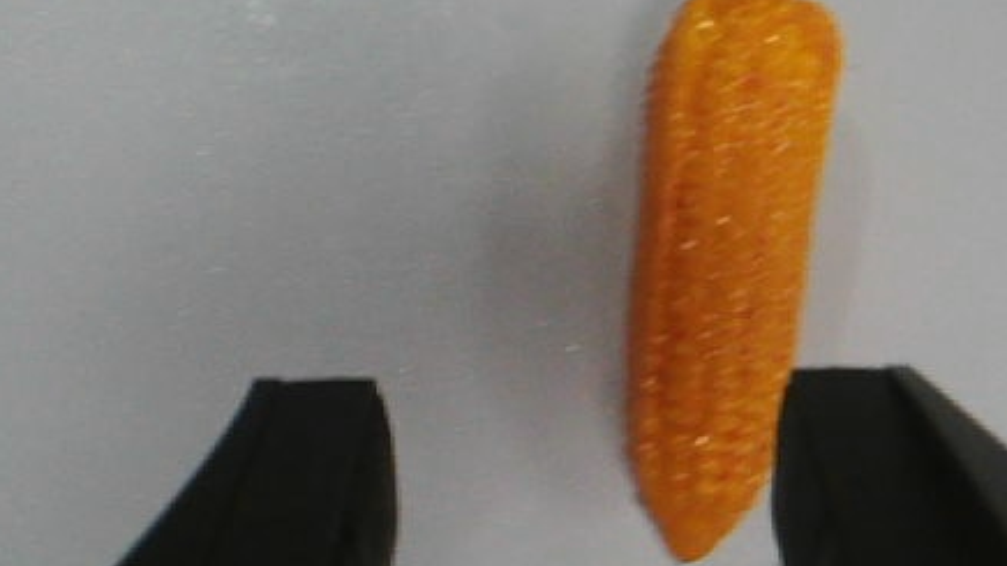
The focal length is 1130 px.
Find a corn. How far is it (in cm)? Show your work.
Location: (742, 86)
Opposite edges: (638, 251), (805, 277)
Size in pixels = √((805 − 638)² + (277 − 251)²) = 169 px
True size ≈ 4.0 cm
Depth = focal length × true size / size in pixels = 1130 × 4.0 / 169 = 26.7 cm
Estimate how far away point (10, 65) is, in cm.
31.6
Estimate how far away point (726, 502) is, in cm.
26.0
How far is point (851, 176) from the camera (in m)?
0.307
